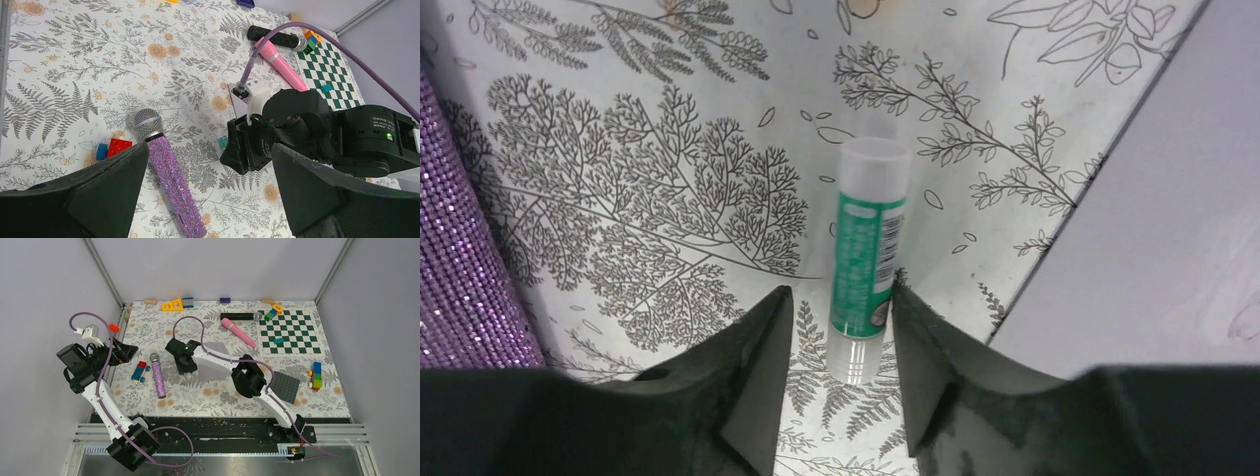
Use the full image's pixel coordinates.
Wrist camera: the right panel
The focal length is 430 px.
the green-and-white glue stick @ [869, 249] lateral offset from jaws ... right by 0.3 inches
